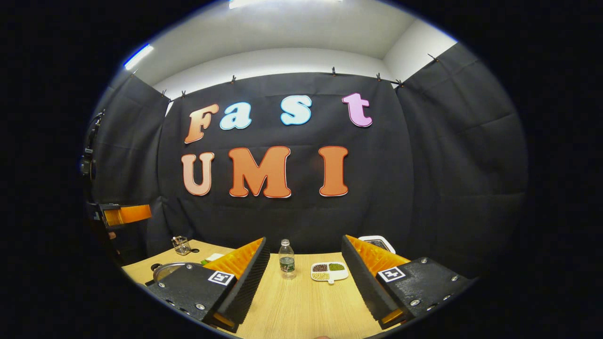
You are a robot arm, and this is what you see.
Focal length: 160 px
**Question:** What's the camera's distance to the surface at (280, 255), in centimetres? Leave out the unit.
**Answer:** 50.2

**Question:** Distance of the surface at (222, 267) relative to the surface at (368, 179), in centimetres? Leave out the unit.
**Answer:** 90.1

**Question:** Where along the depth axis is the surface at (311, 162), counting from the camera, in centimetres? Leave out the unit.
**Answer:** 85.3

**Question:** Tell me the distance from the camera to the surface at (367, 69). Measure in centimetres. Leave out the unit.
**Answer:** 98.7

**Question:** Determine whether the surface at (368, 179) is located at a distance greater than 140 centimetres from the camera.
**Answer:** no

